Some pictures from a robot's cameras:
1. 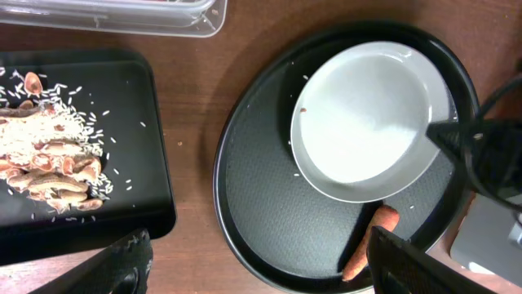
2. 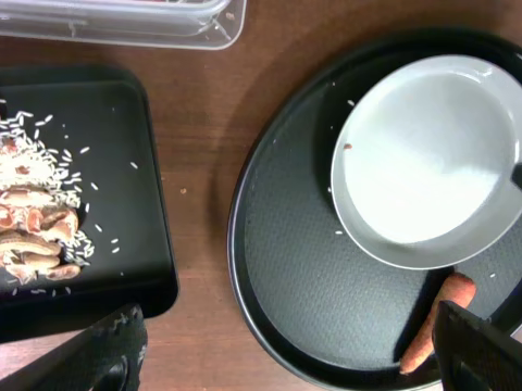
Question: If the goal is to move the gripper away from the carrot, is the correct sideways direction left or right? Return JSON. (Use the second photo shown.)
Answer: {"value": "left"}

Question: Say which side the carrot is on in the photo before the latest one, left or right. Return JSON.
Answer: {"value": "right"}

